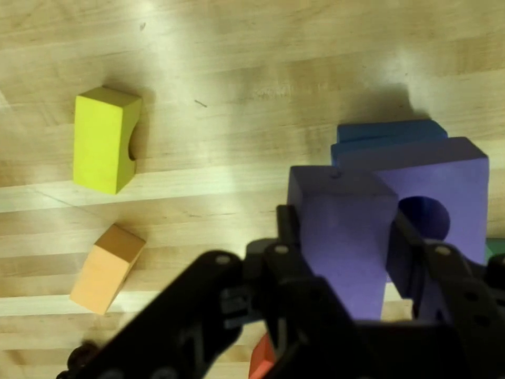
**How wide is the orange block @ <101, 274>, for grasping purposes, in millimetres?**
I'd say 40 mm.

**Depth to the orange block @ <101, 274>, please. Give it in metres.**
0.356 m.

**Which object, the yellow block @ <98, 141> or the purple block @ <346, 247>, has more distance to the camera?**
The yellow block lies farther out.

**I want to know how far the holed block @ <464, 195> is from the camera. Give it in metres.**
Somewhere near 0.202 m.

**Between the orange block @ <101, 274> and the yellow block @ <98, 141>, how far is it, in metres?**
Approximately 0.131 m.

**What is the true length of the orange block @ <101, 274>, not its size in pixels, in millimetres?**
Estimated 85 mm.

